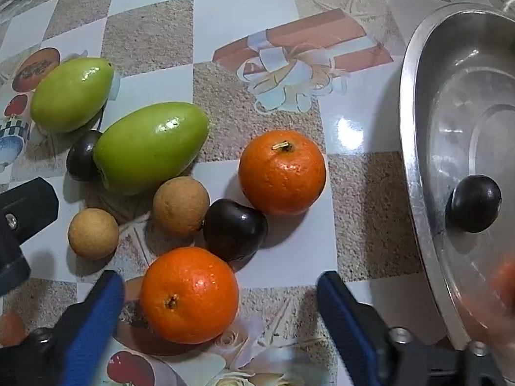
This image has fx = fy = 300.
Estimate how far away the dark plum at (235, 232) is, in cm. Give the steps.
Real size ≈ 2.6 cm
Edge pixels: (204, 217), (260, 245)
Apparent size = √((260 − 204)² + (245 − 217)²) = 63 px
Distance = focal length × real size / apparent size = 300 × 2.6 / 63 = 12.4 cm
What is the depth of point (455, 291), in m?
0.110
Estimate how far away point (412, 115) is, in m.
0.104
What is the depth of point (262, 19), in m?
0.163
